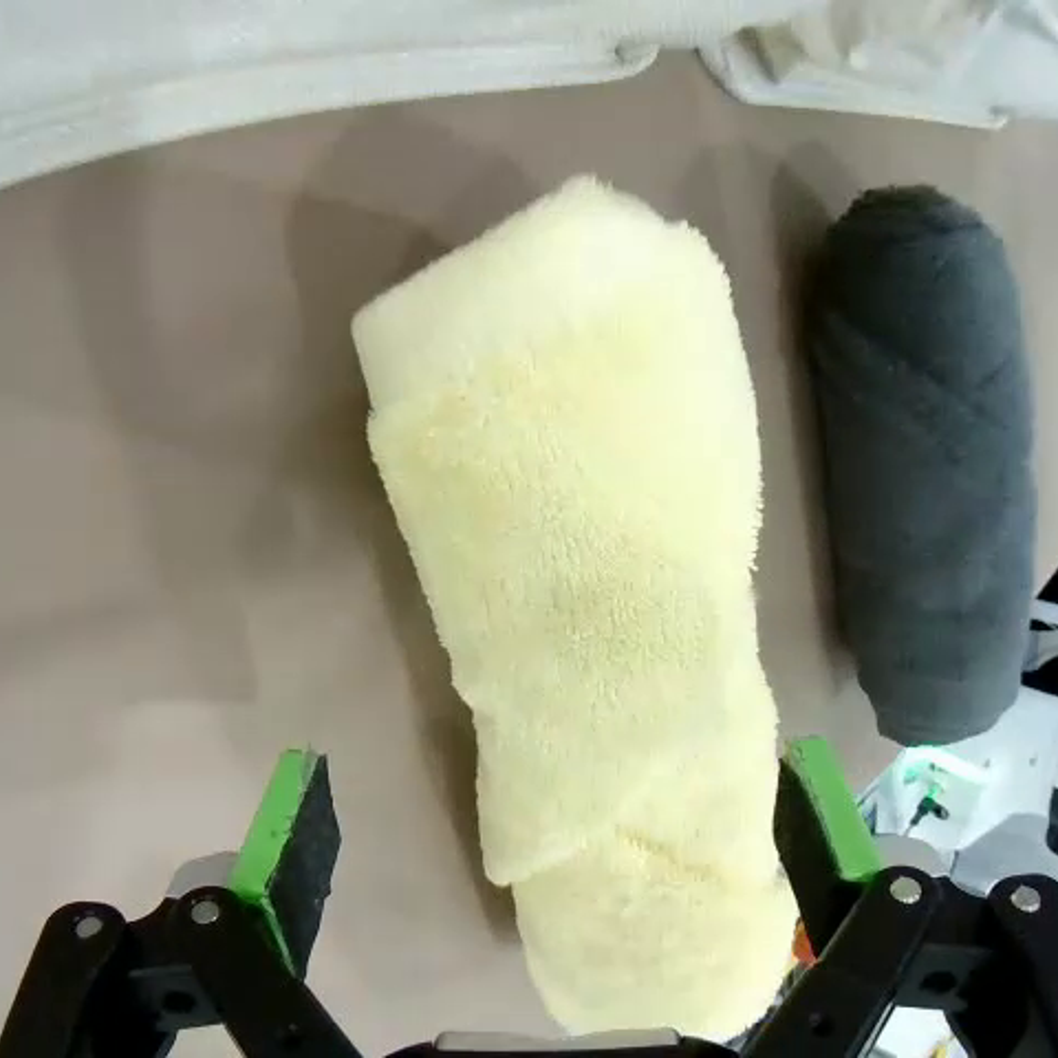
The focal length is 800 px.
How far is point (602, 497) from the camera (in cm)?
14.4
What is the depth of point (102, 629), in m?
0.151
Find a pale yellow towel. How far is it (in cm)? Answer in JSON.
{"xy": [578, 574], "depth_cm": 14.9}
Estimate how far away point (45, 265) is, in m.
0.132
